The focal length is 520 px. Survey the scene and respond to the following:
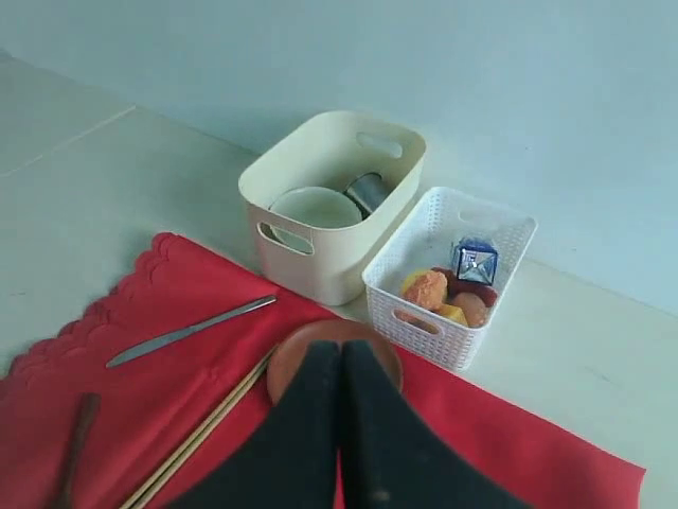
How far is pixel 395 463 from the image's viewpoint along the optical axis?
71mm

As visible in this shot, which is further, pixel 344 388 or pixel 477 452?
pixel 477 452

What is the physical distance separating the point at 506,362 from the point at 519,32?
0.367 m

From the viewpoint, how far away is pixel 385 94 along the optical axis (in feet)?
2.329

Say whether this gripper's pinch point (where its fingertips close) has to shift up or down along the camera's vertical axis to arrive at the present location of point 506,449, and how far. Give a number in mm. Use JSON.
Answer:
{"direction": "down", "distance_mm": 178}

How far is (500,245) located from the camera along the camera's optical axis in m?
0.707

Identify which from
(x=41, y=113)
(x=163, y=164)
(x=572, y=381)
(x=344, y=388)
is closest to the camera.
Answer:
(x=344, y=388)

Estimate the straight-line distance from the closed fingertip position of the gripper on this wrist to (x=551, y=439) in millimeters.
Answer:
474

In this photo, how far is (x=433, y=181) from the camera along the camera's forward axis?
750 mm

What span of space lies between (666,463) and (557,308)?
0.205m

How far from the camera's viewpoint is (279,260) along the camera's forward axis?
2.130ft

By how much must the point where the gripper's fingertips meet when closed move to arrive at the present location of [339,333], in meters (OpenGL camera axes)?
(0.002, -0.085, -0.499)

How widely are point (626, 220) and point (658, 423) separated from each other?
225 millimetres

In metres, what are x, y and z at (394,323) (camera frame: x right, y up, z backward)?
(0.066, -0.104, -0.597)

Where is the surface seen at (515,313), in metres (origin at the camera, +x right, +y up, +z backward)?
(0.225, -0.101, -0.661)

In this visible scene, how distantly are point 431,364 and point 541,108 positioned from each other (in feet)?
1.036

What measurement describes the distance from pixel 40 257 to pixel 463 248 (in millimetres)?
581

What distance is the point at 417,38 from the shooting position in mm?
634

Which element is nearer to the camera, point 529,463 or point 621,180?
point 529,463

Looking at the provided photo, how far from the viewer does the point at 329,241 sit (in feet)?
1.896

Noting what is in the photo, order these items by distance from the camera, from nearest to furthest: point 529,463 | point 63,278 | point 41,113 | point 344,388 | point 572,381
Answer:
point 344,388 < point 529,463 < point 572,381 < point 63,278 < point 41,113

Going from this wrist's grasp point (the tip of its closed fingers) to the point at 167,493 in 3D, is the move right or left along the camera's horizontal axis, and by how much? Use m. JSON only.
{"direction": "left", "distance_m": 0.161}

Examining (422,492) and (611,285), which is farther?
(611,285)

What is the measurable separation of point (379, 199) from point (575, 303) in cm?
28.7

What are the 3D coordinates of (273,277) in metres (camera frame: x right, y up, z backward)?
(-0.082, -0.058, -0.683)

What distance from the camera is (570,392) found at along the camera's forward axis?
0.578 m

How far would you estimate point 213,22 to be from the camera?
2.667 feet
